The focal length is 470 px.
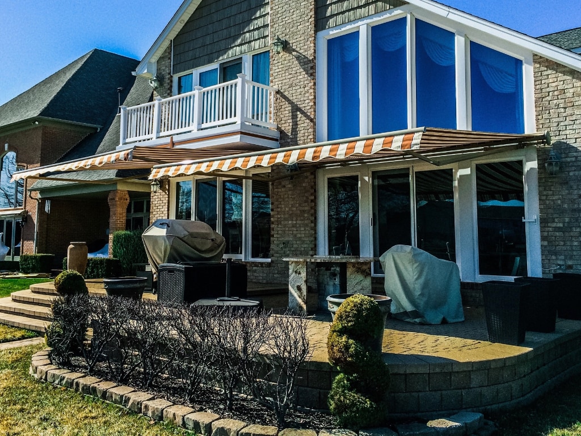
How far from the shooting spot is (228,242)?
1356cm

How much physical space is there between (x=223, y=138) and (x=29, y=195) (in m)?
14.8

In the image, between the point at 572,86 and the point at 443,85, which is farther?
the point at 443,85

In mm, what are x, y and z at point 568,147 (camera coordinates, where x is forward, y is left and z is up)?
(8453, -5026, 1278)

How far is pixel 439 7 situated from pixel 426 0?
1.31 feet

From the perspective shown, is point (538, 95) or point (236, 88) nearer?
point (538, 95)

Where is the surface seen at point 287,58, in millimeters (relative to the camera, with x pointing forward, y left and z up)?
(12578, 69, 4301)

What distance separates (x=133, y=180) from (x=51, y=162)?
28.5 ft

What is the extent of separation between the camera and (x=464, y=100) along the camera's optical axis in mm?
9859

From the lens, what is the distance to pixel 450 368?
471 centimetres

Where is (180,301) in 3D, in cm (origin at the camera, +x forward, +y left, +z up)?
(781, 184, -140)

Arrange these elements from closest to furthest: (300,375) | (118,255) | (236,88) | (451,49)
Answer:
(300,375) < (451,49) < (236,88) < (118,255)

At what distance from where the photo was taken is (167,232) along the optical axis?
8906 mm

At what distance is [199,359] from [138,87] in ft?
66.4

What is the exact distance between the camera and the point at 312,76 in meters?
12.1

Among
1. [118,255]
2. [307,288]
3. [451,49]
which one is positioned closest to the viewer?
[307,288]

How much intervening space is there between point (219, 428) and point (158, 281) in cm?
445

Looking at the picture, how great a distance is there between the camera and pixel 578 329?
6574 millimetres

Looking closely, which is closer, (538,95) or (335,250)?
(538,95)

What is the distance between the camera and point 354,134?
11.5 meters

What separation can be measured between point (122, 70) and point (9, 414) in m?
26.3

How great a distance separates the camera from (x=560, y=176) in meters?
8.49

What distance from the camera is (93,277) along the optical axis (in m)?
15.3
